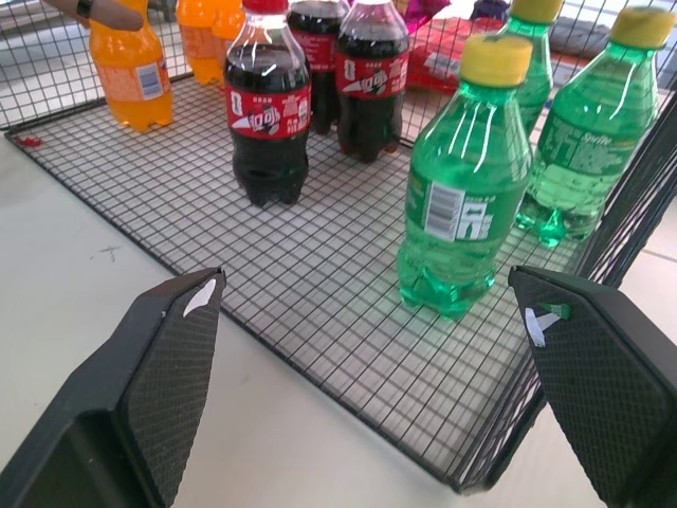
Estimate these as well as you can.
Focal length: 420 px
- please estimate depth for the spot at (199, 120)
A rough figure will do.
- 46 cm
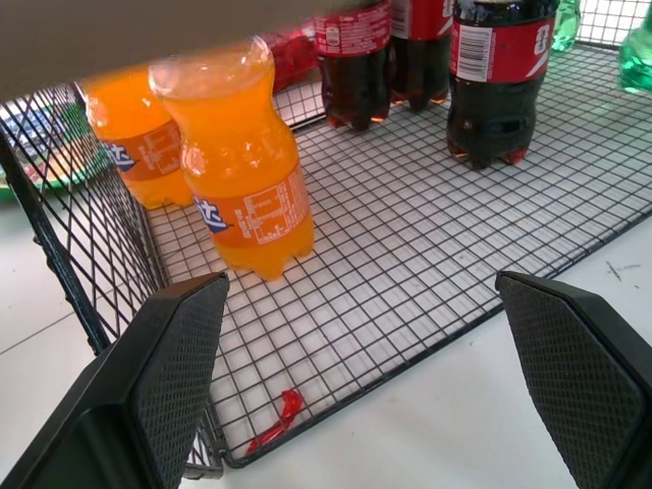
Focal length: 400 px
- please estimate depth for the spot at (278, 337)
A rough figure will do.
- 21 cm
